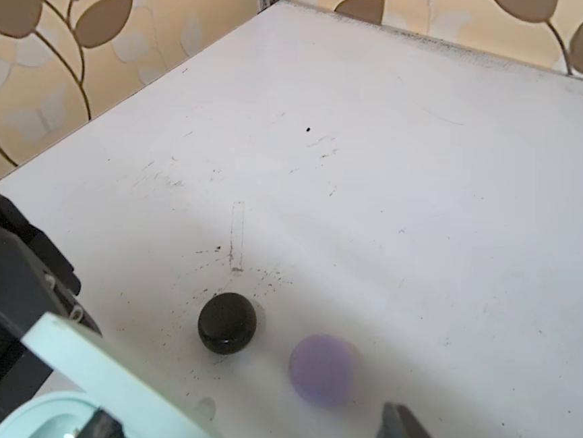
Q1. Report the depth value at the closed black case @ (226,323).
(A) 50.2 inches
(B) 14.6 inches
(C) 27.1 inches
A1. (B) 14.6 inches

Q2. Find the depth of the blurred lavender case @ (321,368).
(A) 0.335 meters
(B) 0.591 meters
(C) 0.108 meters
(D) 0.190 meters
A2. (A) 0.335 meters

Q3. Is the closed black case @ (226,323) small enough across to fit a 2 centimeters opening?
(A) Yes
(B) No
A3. (B) No

